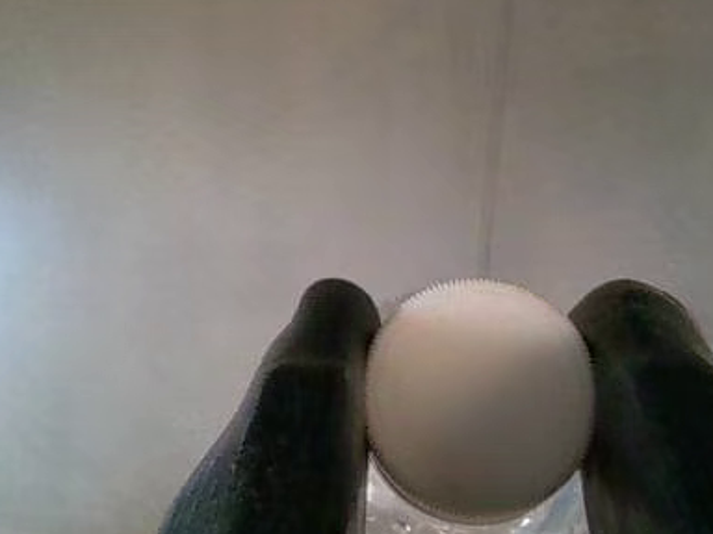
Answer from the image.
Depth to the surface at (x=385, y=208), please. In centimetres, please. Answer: 66.4
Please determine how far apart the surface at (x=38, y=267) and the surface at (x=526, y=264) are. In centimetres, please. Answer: 45.7
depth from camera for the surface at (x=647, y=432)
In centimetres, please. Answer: 6.8
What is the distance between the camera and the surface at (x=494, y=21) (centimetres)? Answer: 63.9
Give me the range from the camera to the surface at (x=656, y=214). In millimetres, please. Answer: 623
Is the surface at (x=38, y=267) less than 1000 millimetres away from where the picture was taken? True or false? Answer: true
